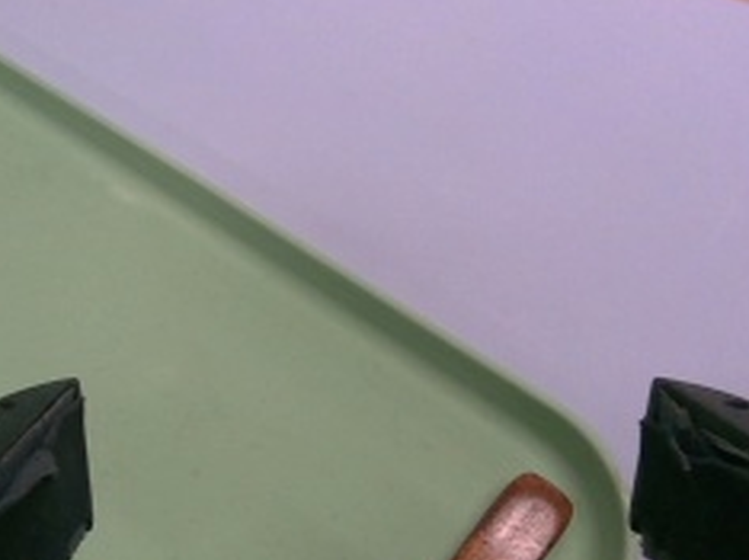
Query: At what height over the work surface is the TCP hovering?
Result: I'd estimate 6.6cm.
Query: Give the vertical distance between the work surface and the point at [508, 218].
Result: It's 0.0cm up.
